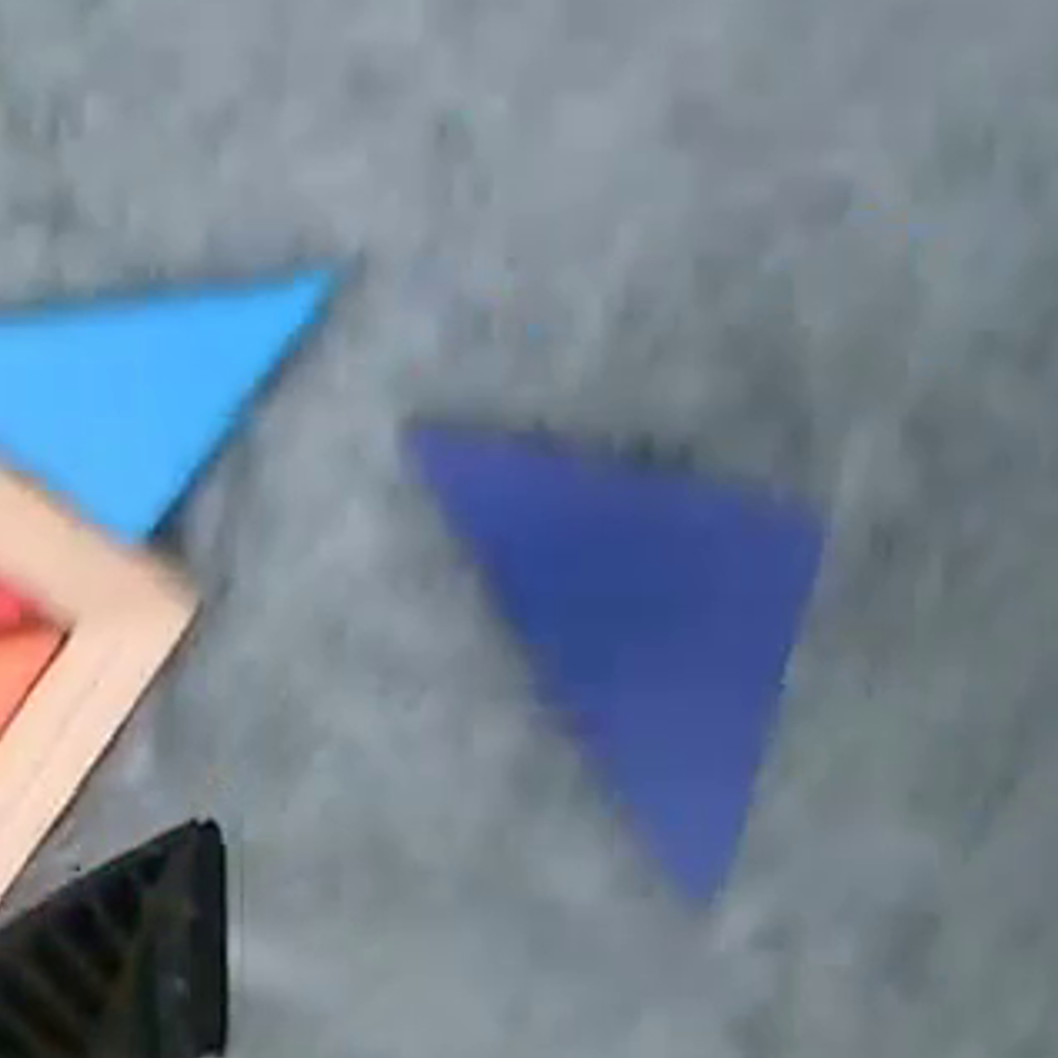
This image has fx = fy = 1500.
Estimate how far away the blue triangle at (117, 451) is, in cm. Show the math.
Physical size: about 2.4 cm
Edges: (99, 306), (128, 534)
Size in the image = sqrt((128 - 99)^2 + (534 - 306)^2) = 230 px
Depth = focal length * physical size / size in the image = 1500 * 2.4 / 230 = 15.7 cm
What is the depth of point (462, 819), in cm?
18.0
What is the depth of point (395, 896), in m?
0.182
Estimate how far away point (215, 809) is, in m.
0.178
